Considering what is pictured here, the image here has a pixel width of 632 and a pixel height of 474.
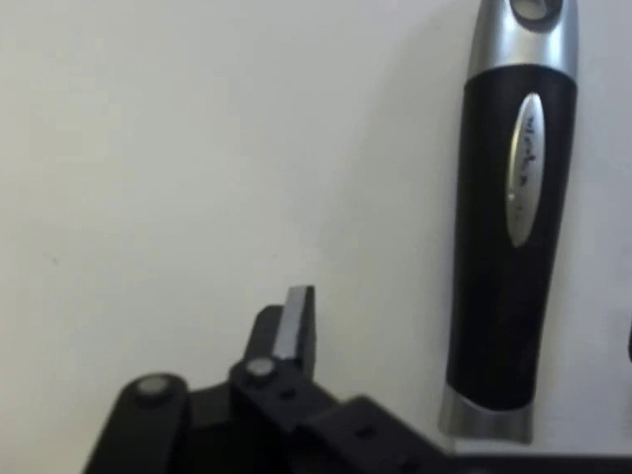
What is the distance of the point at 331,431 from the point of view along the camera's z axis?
0.09m

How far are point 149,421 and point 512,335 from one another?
0.10m

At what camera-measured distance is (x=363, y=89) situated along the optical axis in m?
0.18

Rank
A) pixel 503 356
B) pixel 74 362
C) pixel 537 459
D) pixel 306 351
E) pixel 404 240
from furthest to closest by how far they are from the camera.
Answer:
pixel 74 362 → pixel 404 240 → pixel 503 356 → pixel 306 351 → pixel 537 459

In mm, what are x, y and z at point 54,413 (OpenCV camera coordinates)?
(-88, 60, 210)

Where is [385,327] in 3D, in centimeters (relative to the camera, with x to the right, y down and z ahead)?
(2.2, 2.8, 18.5)

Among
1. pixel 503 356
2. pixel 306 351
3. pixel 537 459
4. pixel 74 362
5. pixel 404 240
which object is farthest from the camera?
pixel 74 362

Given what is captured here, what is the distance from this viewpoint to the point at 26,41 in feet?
0.67

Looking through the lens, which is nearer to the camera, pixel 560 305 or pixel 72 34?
pixel 560 305

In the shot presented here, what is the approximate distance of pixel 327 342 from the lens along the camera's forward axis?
0.19 metres

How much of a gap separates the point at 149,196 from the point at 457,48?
4.18 inches

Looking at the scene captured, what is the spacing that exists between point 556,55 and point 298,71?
0.247ft

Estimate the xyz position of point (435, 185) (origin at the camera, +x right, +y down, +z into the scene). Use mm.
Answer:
(36, -16, 179)

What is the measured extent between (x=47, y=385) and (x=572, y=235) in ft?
0.58

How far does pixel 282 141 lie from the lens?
18.8 centimetres

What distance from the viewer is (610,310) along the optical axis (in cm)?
17.1

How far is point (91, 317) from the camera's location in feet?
0.67

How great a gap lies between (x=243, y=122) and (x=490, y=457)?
128 millimetres

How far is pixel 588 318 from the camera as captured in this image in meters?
0.17

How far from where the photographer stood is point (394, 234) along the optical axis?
18.2 cm

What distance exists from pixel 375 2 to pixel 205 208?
82 millimetres

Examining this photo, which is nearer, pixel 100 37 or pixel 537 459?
pixel 537 459
